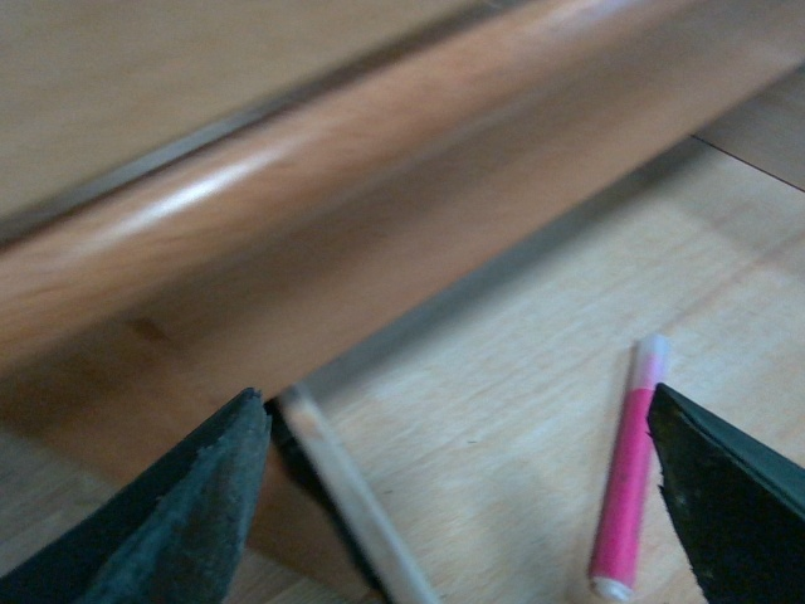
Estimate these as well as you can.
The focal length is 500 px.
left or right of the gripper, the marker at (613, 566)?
Right, I think.

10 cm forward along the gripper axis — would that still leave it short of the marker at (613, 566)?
no

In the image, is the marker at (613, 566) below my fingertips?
Yes.

